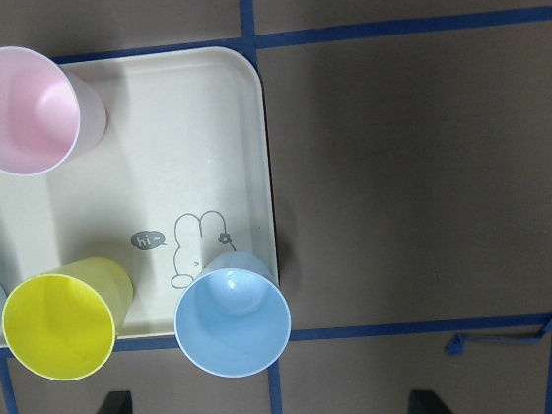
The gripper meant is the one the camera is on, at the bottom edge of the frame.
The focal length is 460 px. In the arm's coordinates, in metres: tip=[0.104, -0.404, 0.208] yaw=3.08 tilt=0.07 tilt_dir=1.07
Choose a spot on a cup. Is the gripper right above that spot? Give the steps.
Cup: pixel (233, 318)
Where the gripper would land: (265, 275)
Gap right in the picture ≈ -0.027 m
Gap up in the picture ≈ -0.048 m
Picture right, in the arm's axes = (cos(yaw), sin(yaw)) = (cos(3.08), sin(3.08)) = (-0.998, 0.062)
Picture up, in the arm's axes = (-sin(yaw), cos(yaw)) = (-0.062, -0.998)
Move = gap right * picture right + gap up * picture up = -0.027 * (-0.998, 0.062) + (-0.048) * (-0.062, -0.998) = (0.030, 0.046) m
Goal = tip + move = (0.104, -0.404) + (0.030, 0.046) = (0.134, -0.358) m
Distance to move = sqrt(0.030^2 + 0.046^2) = 0.055 m
Lined up (within 0.02 m)? 0.055 >= 0.02, so no
